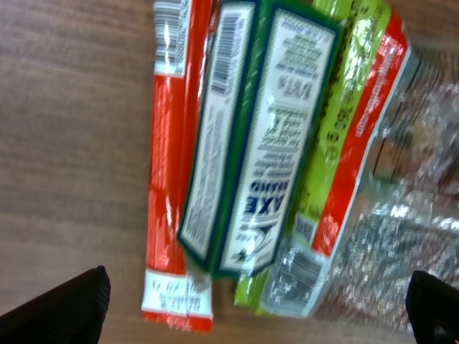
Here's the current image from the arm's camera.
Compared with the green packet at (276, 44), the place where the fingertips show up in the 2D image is lower.
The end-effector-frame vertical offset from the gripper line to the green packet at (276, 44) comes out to 6.7 cm up.
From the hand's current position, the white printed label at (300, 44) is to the right.
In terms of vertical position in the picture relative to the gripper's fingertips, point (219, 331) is further down.
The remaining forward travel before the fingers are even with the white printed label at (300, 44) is 2.7 cm.
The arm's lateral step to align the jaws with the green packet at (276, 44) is 0.5 cm to the right.
